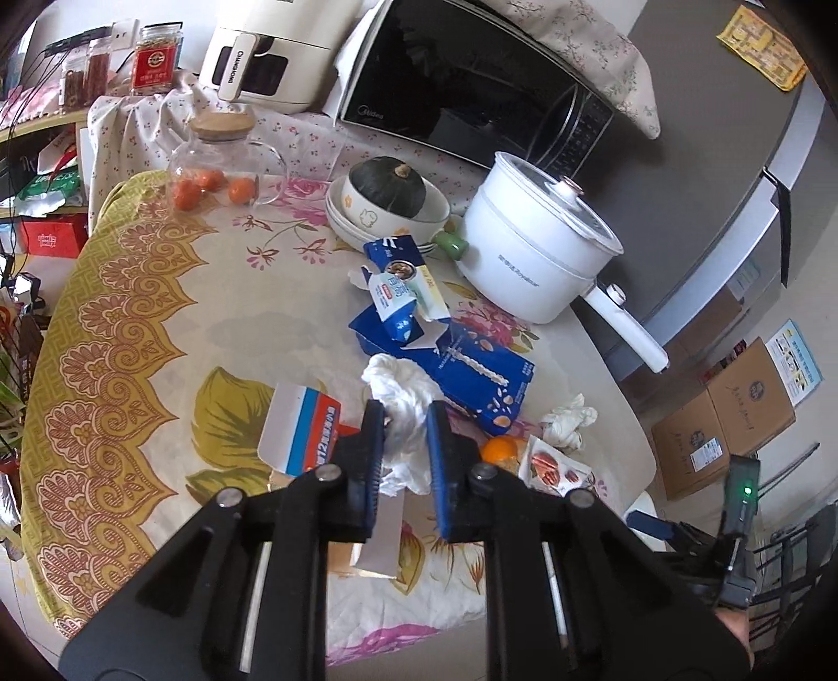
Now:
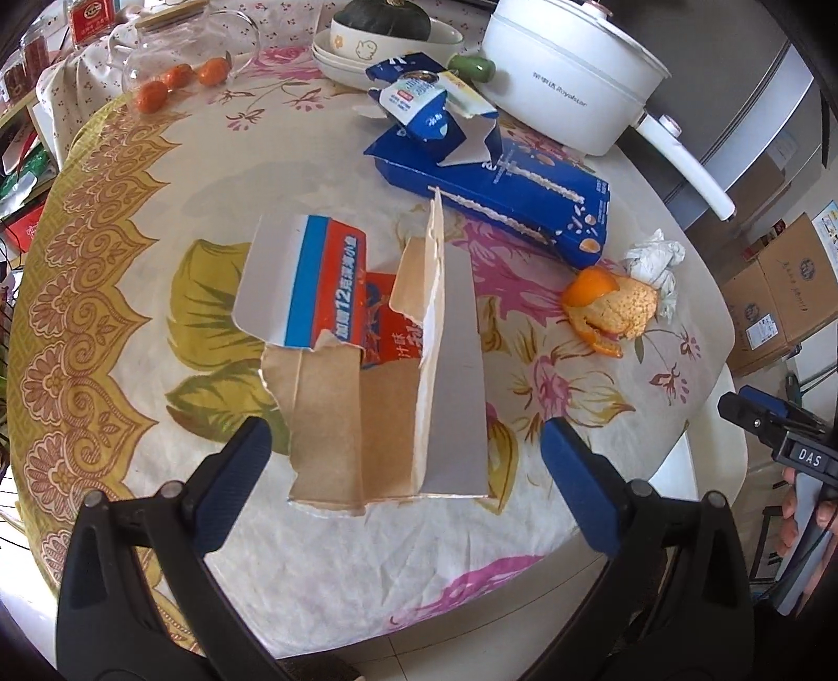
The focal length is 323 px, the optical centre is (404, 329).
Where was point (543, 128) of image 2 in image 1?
[500, 302]
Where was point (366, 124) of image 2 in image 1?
[355, 290]
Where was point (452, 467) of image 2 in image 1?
[376, 557]
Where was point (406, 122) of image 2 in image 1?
[383, 319]
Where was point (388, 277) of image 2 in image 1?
[352, 429]
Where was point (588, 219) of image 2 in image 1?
[506, 399]
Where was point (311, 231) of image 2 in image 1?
[307, 400]
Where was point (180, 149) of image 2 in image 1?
[207, 269]
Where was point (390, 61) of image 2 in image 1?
[384, 241]
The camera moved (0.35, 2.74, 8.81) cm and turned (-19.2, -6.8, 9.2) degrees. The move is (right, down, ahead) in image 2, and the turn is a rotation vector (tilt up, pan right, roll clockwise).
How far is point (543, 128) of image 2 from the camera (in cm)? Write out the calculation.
In image 1: (500, 302)
Lens distortion: too large to triangulate
Estimated depth: about 28.6 cm
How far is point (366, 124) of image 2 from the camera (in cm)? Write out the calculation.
In image 1: (355, 290)
Lens distortion: too large to triangulate
Estimated depth: about 24.8 cm
